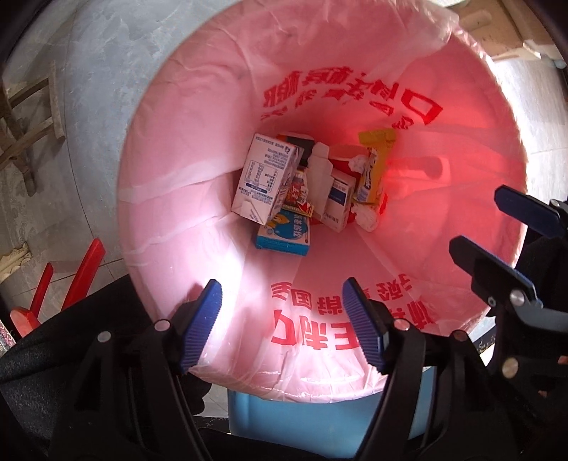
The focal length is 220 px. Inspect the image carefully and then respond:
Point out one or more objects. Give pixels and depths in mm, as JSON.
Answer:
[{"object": "milk carton", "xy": [265, 184], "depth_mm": 206}, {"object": "snack wrapper", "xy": [371, 167], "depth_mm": 217}, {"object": "pink-lined bin", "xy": [199, 149], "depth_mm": 103}]

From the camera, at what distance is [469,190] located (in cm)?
13.7

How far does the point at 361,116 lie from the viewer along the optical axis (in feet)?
0.63

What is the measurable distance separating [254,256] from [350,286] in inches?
5.44

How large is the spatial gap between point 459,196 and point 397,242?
0.10 metres

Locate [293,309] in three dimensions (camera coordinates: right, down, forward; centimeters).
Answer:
(0.9, 7.5, 19.0)

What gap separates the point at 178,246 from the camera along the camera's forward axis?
0.345ft

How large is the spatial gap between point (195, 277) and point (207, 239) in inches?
1.31

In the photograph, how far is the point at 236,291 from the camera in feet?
0.53

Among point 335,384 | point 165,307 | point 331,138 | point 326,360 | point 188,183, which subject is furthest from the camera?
point 331,138

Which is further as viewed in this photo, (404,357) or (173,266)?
(173,266)

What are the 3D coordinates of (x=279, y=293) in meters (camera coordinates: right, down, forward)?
(-0.004, 0.060, 0.195)

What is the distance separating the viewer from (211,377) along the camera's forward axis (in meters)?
0.10

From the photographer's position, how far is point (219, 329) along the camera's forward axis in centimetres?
12.0

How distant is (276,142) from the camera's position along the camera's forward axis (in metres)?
0.19

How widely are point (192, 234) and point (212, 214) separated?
0.126ft

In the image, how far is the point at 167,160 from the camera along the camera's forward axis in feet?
0.26

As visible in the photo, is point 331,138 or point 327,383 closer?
point 327,383
